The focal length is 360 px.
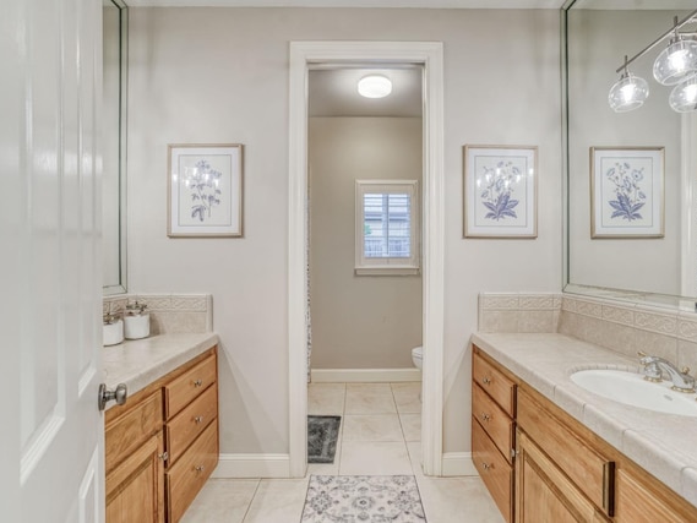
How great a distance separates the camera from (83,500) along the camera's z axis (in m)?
0.74

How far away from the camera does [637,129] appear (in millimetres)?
1561

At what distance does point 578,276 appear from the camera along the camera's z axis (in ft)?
6.44

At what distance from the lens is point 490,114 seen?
6.83 ft

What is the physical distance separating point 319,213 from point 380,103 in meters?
1.18

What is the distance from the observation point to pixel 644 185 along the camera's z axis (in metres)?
1.56

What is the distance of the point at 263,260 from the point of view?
7.01 feet

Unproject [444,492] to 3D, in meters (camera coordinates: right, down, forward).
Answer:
(0.52, 1.26, 1.92)

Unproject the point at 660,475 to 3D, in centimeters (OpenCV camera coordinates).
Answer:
(68, 46, 75)

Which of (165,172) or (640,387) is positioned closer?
(640,387)

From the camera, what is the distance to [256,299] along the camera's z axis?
7.02 feet

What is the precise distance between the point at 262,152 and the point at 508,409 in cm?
187

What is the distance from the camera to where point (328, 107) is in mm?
3372

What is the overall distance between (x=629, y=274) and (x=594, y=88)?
3.24ft

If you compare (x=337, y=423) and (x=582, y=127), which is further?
(x=337, y=423)

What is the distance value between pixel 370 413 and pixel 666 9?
9.59ft

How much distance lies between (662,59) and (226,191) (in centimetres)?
212

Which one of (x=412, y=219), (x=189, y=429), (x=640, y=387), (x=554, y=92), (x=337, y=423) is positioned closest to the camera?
(x=640, y=387)

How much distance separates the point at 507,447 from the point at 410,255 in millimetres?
2230

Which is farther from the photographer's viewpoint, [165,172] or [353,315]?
[353,315]

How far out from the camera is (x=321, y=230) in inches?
142

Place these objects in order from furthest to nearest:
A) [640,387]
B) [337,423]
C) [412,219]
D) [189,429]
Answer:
1. [412,219]
2. [337,423]
3. [189,429]
4. [640,387]

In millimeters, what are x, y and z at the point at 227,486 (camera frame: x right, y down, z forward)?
(-679, 1268, 2039)
